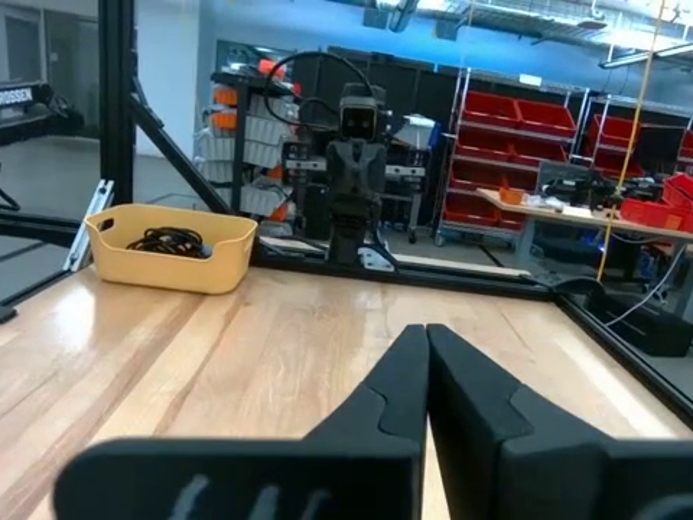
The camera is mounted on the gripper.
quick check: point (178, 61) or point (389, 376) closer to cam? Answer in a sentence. Between point (178, 61) and point (389, 376), the lens is nearest to point (389, 376).
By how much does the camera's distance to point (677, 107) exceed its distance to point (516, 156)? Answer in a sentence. Subtracting the depth of point (516, 156) from that of point (677, 107) gives 64 cm.
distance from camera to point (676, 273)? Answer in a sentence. Point (676, 273) appears at a camera distance of 300 cm.
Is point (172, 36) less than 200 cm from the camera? no
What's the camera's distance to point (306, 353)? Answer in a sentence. The distance from the camera to point (306, 353) is 50 cm.
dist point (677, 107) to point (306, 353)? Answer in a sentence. The direct distance between point (677, 107) and point (306, 353) works out to 567 cm.
